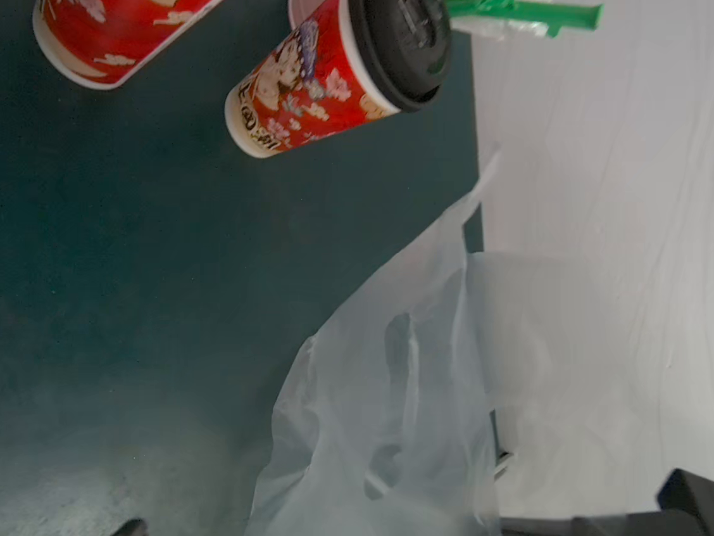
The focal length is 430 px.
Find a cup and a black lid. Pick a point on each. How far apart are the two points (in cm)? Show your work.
Cup: at (359, 66), depth ≈ 24.2 cm
Black lid: at (397, 11), depth ≈ 23.3 cm
Offset across the image ≈ 3.2 cm
Depth offset = 24.2 - 23.3 = 0.9 cm
Total distance = sqrt(offset across the image^2 + depth offset^2) = sqrt(3.2^2 + 0.9^2) = 3.3 cm
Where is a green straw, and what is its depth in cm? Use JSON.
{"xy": [499, 3], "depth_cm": 29.6}
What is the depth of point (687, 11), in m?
0.515
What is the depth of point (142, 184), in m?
0.307
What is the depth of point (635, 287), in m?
0.577
